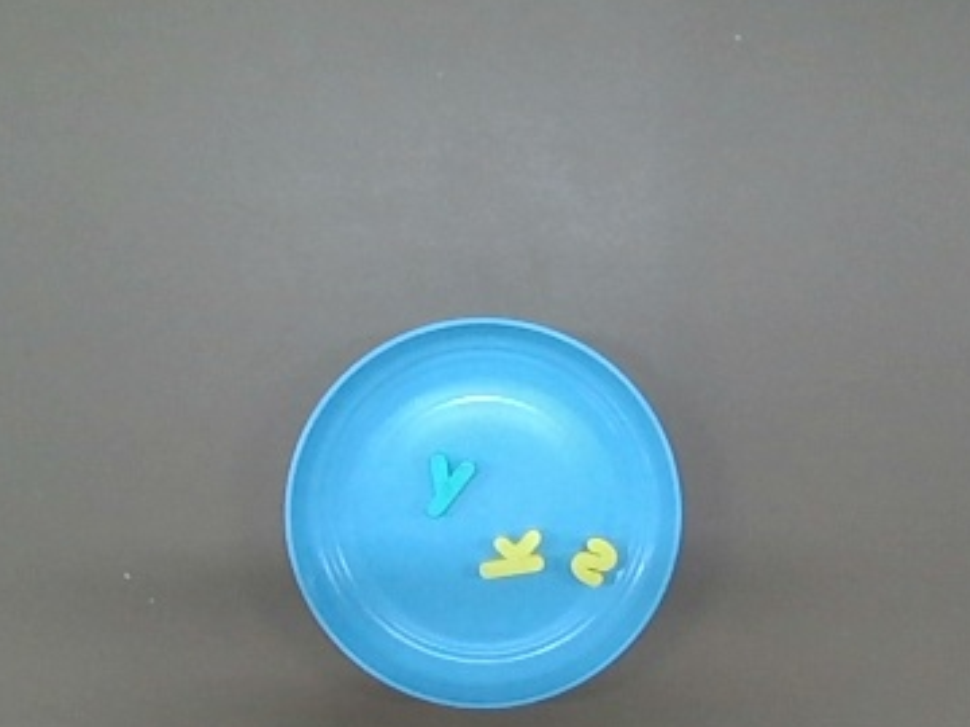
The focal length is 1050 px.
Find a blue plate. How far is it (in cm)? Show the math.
Position in the image: (480, 480)
Endpoints: (286, 512), (680, 512)
Size in the image = 680 - 286 = 394 px
True size ≈ 19.6 cm
Depth = focal length × true size / size in the image = 1050 × 19.6 / 394 = 52.2 cm
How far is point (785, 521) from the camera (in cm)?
54.8
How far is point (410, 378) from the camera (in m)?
0.527
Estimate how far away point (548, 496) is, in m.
0.539
